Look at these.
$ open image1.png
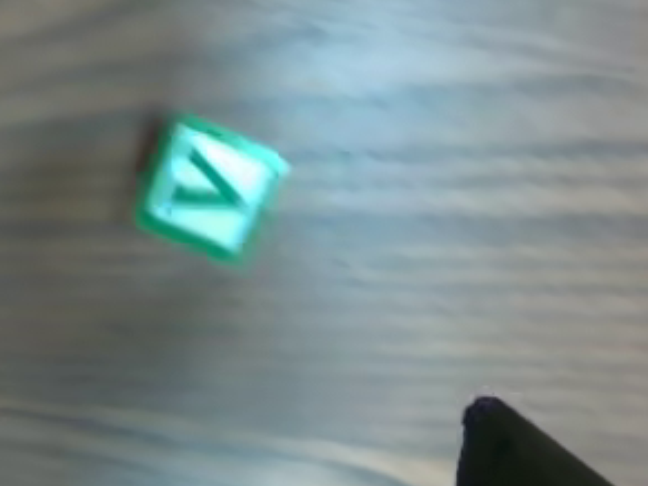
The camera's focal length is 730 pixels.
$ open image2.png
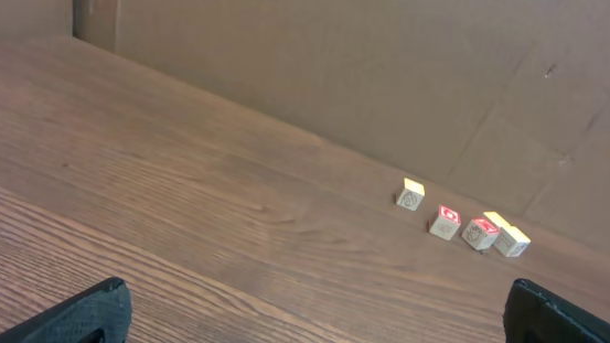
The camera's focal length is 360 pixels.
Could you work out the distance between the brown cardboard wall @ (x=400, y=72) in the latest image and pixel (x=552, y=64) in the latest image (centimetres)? 21 cm.
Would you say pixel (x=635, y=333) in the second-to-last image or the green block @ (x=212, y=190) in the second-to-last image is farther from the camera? Pixel (x=635, y=333) in the second-to-last image.
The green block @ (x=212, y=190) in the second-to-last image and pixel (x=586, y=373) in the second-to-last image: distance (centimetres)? 13 cm.
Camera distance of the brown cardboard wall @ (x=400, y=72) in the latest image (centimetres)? 55 cm.
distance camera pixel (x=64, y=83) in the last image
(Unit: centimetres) 50 cm.
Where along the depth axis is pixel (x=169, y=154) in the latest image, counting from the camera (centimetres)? 43 cm.
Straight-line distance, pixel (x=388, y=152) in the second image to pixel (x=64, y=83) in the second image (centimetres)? 50 cm.
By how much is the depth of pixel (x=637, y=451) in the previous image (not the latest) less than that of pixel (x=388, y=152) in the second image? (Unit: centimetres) 37 cm.
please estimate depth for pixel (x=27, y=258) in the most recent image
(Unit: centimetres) 26 cm.
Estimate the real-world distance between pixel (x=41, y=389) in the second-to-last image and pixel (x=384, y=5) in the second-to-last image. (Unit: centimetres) 15 cm.
